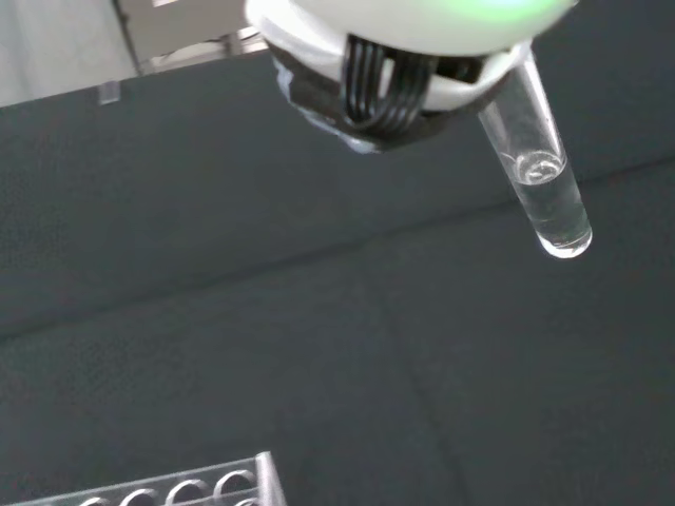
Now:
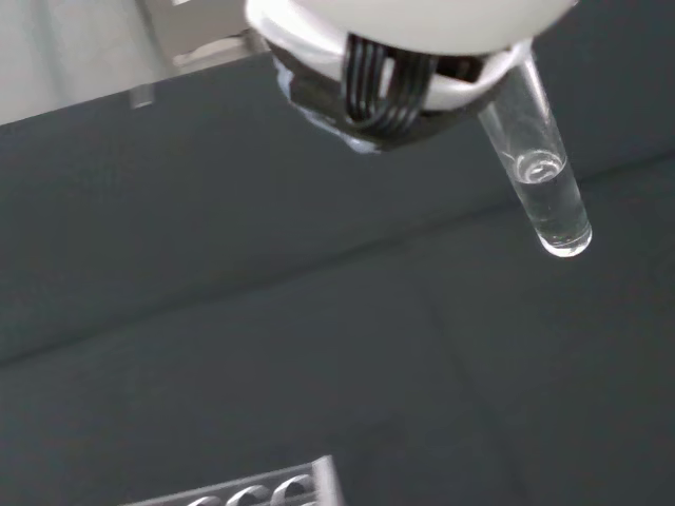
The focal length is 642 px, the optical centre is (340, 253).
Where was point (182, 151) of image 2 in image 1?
[149, 149]
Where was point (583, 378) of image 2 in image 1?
[532, 383]
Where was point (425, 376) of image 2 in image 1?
[378, 378]
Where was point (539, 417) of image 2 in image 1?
[487, 420]
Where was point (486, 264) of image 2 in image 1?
[444, 269]
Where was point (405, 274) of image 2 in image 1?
[364, 277]
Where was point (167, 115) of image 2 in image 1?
[135, 113]
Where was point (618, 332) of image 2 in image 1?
[568, 339]
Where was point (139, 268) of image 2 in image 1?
[97, 263]
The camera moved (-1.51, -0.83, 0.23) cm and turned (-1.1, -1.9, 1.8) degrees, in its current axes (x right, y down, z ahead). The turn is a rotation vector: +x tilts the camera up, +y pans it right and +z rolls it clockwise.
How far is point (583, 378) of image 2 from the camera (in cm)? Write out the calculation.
Match in image 1: (532, 383)
Lens distortion: small
With the camera's turn undone = (532, 383) rotated by (1.1, 1.9, -1.8) degrees = (559, 365)
Disparity in x = 559 - 583 = -24 px
Pixels from centre = 559 - 340 = 219 px
Depth = (focal length * move right - pixels from centre * move ahead) / disparity = (642 * (-1.51) - 219 * 0.23) / (-24) = (-969.42 - 50.37) / (-24) = -1019.79 / (-24) = 42.5 cm
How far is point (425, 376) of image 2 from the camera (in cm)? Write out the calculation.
Match in image 1: (378, 378)
Lens distortion: small
With the camera's turn undone = (378, 378) rotated by (1.1, 1.9, -1.8) degrees = (403, 364)
Disparity in x = 403 - 425 = -22 px
Pixels from centre = 403 - 340 = 63 px
Depth = (focal length * move right - pixels from centre * move ahead) / disparity = (642 * (-1.51) - 63 * 0.23) / (-22) = (-969.42 - 14.49) / (-22) = -983.91 / (-22) = 44.7 cm
